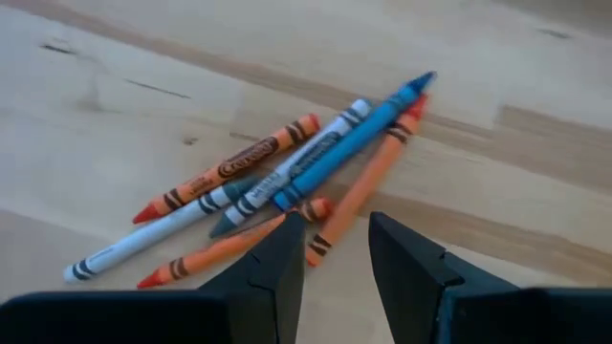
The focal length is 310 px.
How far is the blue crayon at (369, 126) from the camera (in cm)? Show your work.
True size ~ 9.4 cm
Edges: (277, 207), (433, 72)
Size in the image = sqrt((433 - 277)**2 + (207 - 72)**2) = 206 px
Distance from the camera = focal length * true size / size in the image = 310 * 9.4 / 206 = 14.1 cm
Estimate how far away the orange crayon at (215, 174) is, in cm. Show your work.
True size ~ 9.4 cm
Edges: (133, 219), (317, 121)
Size in the image = sqrt((317 - 133)**2 + (219 - 121)**2) = 208 px
Distance from the camera = focal length * true size / size in the image = 310 * 9.4 / 208 = 14.0 cm
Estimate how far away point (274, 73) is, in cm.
14.2
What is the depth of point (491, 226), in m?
0.144
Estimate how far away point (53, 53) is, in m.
0.139
